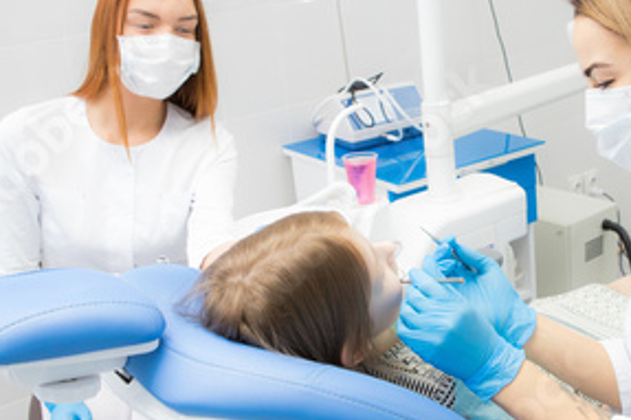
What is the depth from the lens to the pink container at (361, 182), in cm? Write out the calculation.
Opposite edges: (359, 153), (359, 205)
Actual span parallel to the image plane ~ 12.1 cm
Span in the image = 205 - 153 = 52 px
Focal length ~ 750 px
Distance from the camera = focal length * actual span / span in the image = 750 * 12.1 / 52 = 174.5 cm
